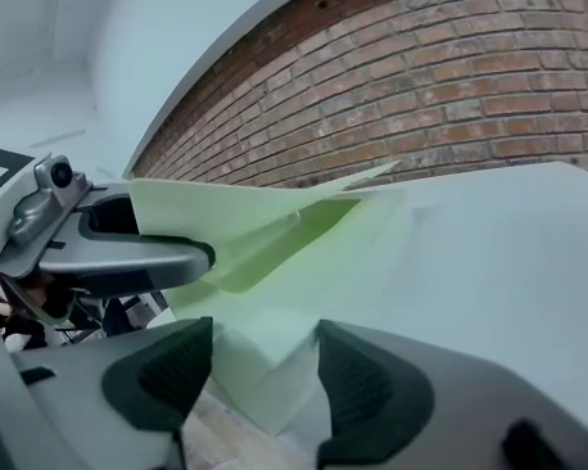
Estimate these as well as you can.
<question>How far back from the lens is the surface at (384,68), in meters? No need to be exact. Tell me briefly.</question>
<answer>The surface at (384,68) has a depth from the camera of 0.47 m.</answer>
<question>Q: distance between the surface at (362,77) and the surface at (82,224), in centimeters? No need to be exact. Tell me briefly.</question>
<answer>The distance of the surface at (362,77) from the surface at (82,224) is about 75 cm.</answer>
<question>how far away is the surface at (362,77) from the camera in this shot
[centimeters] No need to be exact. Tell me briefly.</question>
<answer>The distance between the lens and the surface at (362,77) is 51 cm.</answer>
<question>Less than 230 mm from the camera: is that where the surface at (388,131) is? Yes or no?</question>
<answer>no</answer>
